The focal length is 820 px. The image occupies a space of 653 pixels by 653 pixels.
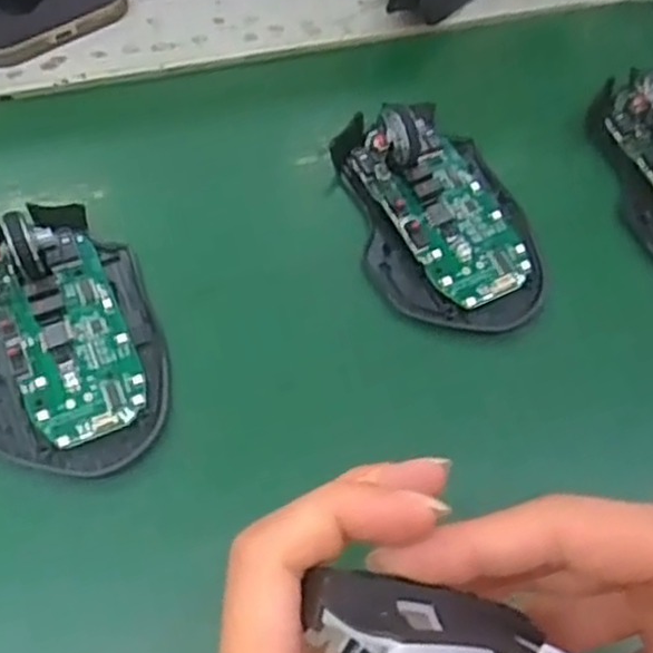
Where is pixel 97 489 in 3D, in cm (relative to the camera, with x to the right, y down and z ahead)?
(-8.6, 6.1, 30.8)

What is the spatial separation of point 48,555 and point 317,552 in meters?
0.152

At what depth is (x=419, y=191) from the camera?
0.360 meters

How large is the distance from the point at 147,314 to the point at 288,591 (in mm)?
177

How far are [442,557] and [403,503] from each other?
0.020 meters

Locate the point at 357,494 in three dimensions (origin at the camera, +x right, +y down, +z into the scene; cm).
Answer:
(0.7, 3.9, 19.2)

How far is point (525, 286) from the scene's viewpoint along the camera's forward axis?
1.148ft

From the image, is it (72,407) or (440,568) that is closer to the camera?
(440,568)

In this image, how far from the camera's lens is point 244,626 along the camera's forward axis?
0.596 feet

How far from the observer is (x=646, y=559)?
18.9 centimetres

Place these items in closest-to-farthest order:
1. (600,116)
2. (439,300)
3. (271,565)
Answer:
1. (271,565)
2. (439,300)
3. (600,116)

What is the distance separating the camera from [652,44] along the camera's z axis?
0.464m

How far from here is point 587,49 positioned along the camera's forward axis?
45.9 centimetres

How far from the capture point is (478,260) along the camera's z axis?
35.2cm

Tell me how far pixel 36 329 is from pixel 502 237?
0.197m

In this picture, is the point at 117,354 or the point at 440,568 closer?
the point at 440,568

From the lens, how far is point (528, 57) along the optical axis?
451 mm

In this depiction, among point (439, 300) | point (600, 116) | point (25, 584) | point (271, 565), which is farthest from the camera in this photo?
point (600, 116)

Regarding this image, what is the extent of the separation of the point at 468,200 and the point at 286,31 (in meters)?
0.132

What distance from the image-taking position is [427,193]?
0.362 meters

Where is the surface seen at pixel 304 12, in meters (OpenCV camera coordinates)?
(-0.011, -0.159, 0.419)

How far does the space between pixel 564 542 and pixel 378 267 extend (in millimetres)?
181

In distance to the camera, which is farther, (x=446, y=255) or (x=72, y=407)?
(x=446, y=255)
